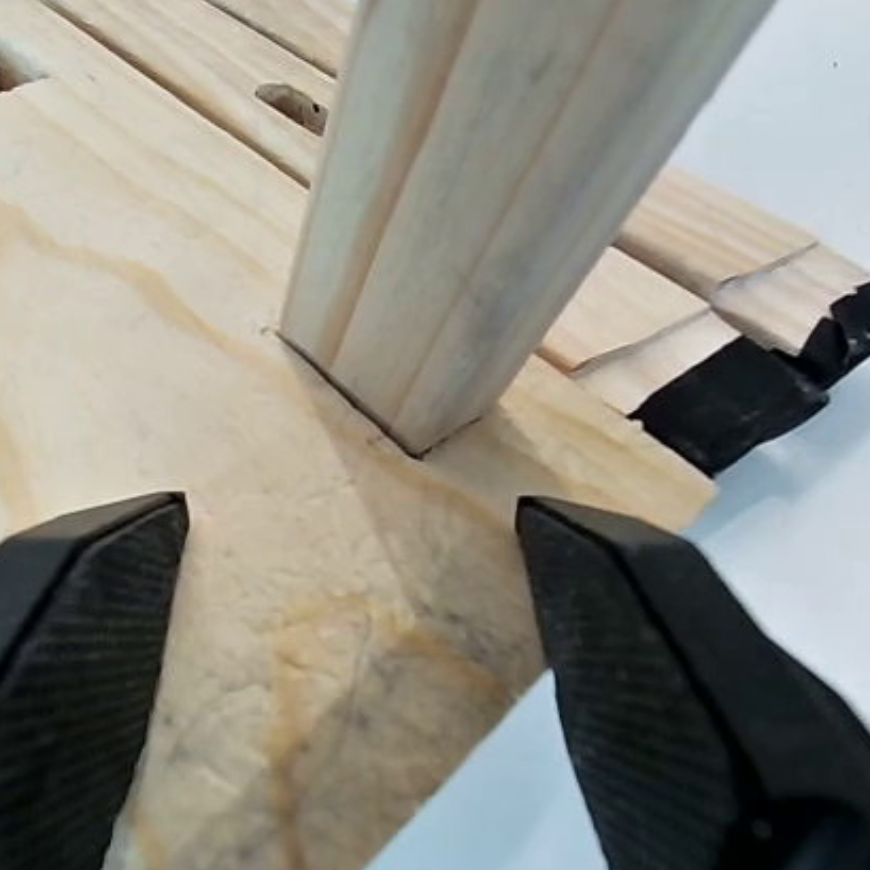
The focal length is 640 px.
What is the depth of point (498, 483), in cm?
10.4
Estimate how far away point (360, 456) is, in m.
0.11
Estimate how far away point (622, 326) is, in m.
0.13
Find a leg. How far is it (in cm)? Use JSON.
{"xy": [541, 126], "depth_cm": 6.7}
